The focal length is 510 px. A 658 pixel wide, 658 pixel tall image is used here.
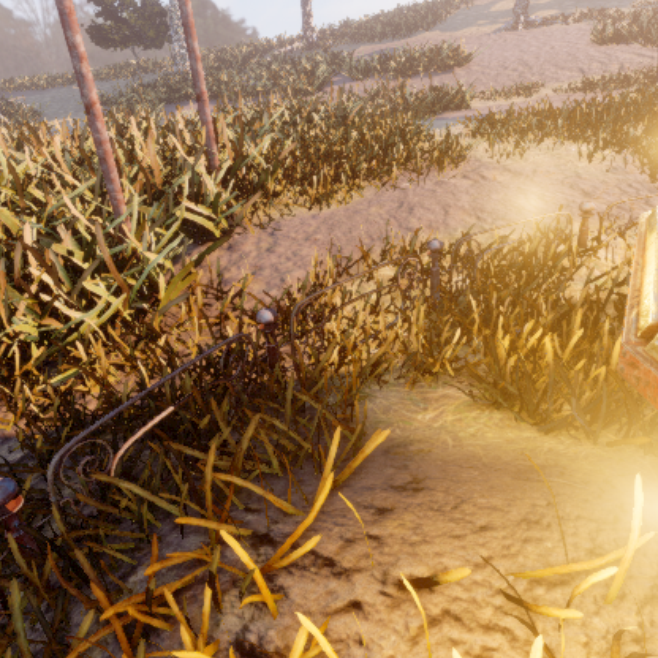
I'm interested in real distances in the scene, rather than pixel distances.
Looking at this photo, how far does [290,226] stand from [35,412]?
3725 millimetres

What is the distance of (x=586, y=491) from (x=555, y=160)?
288 inches

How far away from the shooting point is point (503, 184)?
7.33 m

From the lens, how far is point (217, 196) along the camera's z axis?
6174mm

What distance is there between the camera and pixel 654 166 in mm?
7654

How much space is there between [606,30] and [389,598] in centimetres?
2468

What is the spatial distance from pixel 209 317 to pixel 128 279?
136cm

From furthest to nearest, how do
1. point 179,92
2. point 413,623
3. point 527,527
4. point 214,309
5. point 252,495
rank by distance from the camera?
1. point 179,92
2. point 214,309
3. point 252,495
4. point 527,527
5. point 413,623

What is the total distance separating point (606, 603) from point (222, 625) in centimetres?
121

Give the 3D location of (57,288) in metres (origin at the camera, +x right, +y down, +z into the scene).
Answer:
(-2.61, -0.39, 4.78)

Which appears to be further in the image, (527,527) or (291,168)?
(291,168)

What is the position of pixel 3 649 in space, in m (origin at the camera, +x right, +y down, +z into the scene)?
(-1.37, 1.35, 2.07)

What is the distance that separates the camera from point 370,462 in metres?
2.63

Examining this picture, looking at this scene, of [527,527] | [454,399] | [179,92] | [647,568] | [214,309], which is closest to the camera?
[647,568]

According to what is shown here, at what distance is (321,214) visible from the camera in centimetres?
681

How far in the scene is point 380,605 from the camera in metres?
1.62

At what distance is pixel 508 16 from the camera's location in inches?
1268

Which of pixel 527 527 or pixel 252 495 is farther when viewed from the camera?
pixel 252 495

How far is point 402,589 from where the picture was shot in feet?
5.46

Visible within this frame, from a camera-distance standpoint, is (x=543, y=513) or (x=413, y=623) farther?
(x=543, y=513)

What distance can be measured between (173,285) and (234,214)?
2.55m

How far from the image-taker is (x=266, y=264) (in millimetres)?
5842

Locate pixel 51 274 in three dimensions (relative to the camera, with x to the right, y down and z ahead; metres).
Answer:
(-2.77, -0.54, 4.94)
